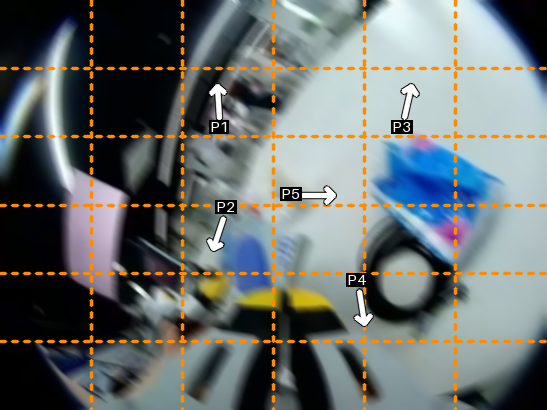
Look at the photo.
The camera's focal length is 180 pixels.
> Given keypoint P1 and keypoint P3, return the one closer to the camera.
The closer one is keypoint P3.
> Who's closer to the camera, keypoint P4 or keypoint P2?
That's keypoint P4.
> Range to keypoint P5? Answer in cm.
About 31 cm from the camera.
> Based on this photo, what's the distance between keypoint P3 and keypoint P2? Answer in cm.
That's roughly 223 cm.
